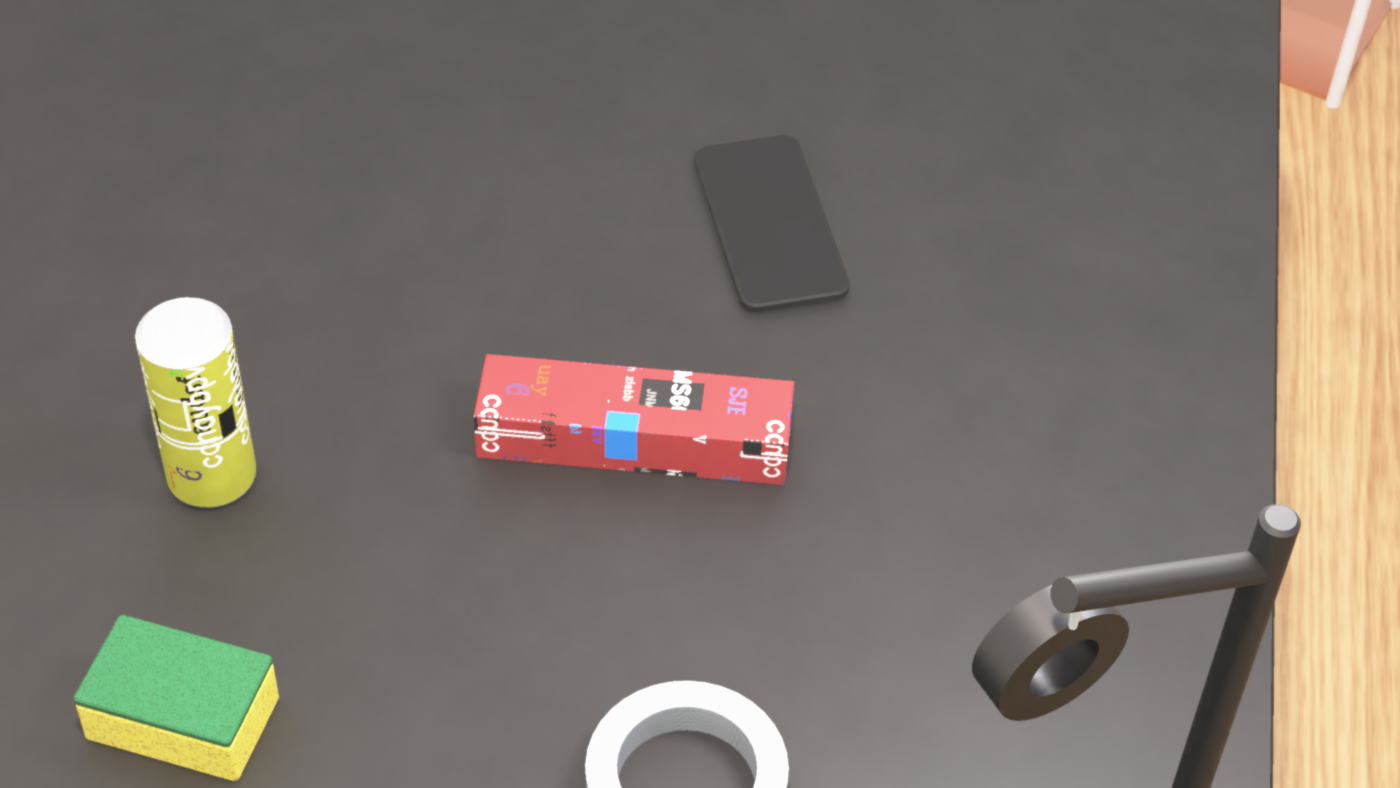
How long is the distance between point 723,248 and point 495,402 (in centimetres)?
21.6

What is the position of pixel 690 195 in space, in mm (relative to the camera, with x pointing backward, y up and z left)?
(-1664, 132, 6)

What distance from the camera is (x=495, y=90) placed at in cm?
172.4

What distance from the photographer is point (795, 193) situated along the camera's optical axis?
165.6 centimetres

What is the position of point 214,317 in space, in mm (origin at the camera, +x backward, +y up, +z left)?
(-1405, 43, 272)

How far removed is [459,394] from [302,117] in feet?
0.893

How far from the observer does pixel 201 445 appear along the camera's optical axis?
1.437 meters

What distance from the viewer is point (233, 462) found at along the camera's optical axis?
57.54 inches

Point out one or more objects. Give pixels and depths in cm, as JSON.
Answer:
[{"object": "can", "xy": [197, 401], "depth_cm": 140.8}, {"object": "sponge", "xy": [177, 697], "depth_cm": 135.2}]

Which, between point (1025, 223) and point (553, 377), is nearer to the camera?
point (553, 377)

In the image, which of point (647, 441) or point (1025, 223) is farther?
point (1025, 223)

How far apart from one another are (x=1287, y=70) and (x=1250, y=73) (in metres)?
0.975

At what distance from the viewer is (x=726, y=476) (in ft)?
4.942

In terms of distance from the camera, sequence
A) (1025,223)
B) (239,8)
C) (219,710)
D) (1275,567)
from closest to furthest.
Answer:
(1275,567)
(219,710)
(1025,223)
(239,8)

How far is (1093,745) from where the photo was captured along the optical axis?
139.5cm

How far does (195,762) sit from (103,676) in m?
0.068

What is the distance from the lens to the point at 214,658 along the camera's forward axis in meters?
1.369

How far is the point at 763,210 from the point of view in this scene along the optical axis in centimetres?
164.5
